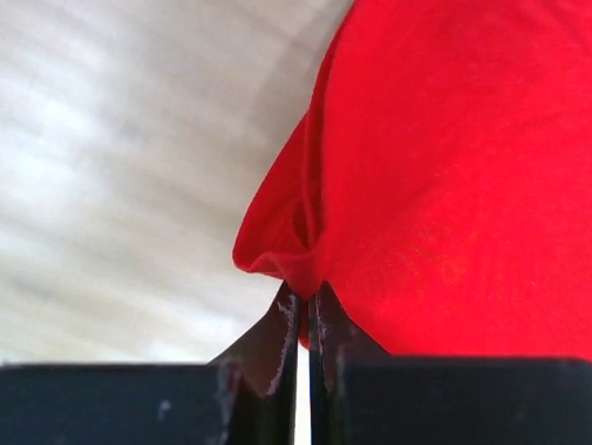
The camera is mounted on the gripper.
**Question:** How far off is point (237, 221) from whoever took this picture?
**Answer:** 165 mm

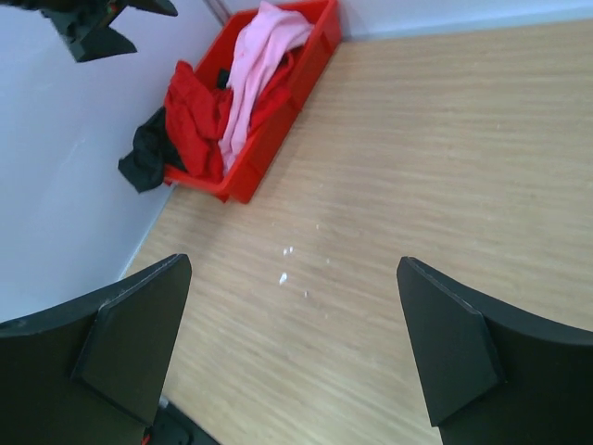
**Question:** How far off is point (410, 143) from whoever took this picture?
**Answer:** 526 mm

